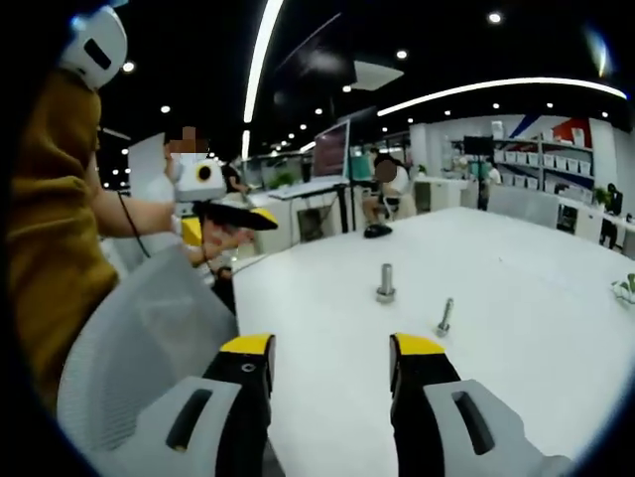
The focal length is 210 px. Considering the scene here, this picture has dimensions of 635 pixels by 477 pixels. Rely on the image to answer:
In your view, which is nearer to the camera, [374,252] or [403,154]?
[374,252]

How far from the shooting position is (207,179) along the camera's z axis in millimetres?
275

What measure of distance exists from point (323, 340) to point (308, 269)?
24.5 centimetres

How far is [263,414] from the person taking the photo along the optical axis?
63 millimetres

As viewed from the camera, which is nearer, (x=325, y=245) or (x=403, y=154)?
(x=325, y=245)

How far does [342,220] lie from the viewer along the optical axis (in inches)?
41.15

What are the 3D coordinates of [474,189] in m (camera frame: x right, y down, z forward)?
(2.498, -0.899, 2.768)

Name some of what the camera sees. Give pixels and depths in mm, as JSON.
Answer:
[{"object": "large bolt", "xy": [386, 283], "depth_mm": 340}]

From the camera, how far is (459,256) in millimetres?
459

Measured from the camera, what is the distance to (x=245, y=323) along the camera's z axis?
1.067 feet

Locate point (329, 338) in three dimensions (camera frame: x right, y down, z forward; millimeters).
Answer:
(8, 136, 280)

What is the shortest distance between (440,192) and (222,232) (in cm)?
311.6

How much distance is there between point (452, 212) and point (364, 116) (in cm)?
154.0

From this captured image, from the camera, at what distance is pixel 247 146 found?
169.68 inches

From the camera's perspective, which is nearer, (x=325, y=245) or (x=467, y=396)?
(x=467, y=396)

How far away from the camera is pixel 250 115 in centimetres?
356.1

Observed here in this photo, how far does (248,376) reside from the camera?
0.069 m

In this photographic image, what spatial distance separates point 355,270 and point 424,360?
0.401m
